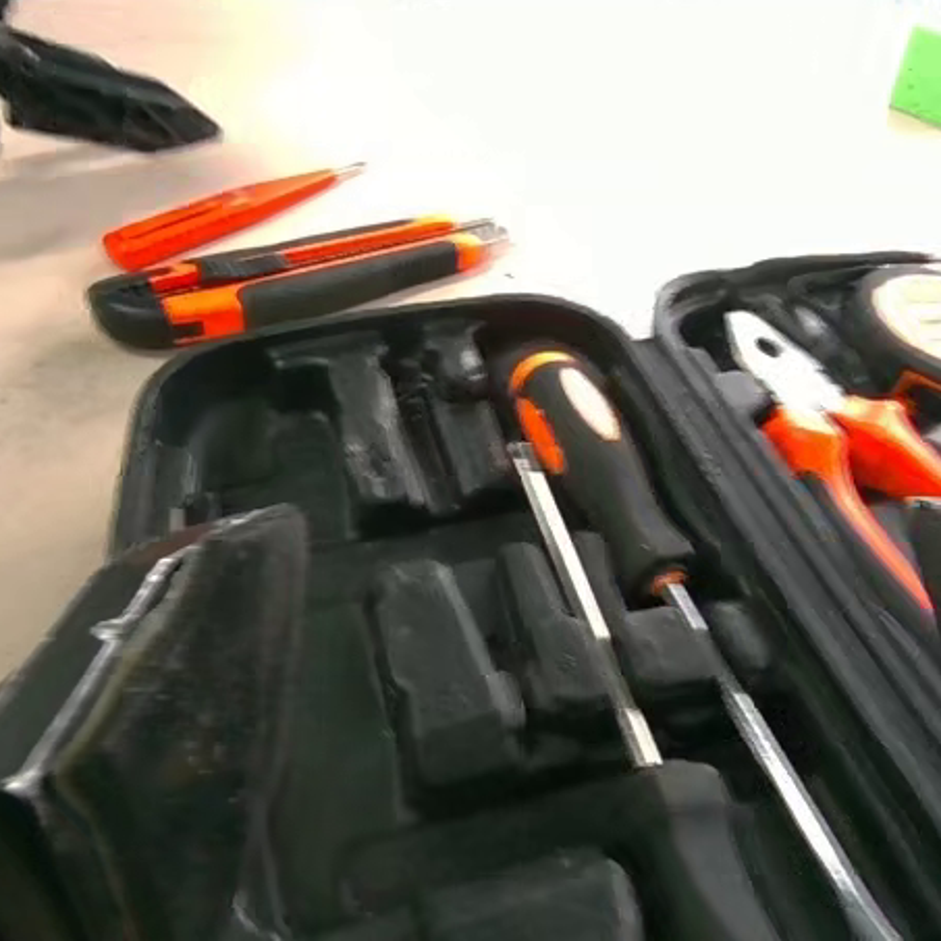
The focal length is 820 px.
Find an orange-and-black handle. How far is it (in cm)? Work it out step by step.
Pixel: (578, 437)
Edges: (562, 487), (634, 446)
Span in pixels = sqrt((634 - 562)^2 + (487 - 446)^2) = 83 px
True span: about 2.2 cm
Distance from the camera = focal length * true span / span in pixels = 820 * 2.2 / 83 = 21.7 cm
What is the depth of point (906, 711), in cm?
16.4
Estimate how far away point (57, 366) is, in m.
0.27
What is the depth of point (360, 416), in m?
0.22
